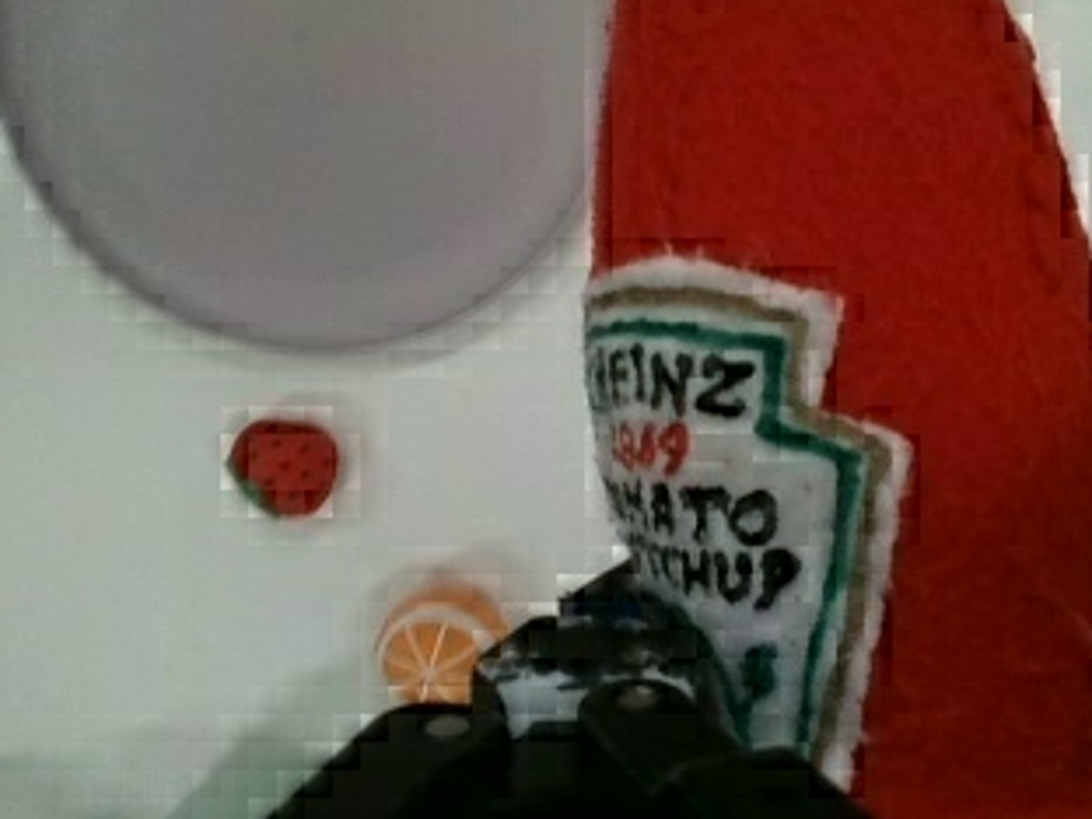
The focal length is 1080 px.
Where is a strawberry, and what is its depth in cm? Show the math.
Pixel: (285, 453)
Endpoints: (229, 469), (337, 469)
Apparent size = 337 − 229 = 108 px
Actual size ≈ 4.0 cm
Depth = focal length × actual size ÷ apparent size = 1080 × 4.0 ÷ 108 = 40.0 cm
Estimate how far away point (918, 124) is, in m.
0.126
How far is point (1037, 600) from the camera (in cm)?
13.6
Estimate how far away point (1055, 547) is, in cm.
13.5
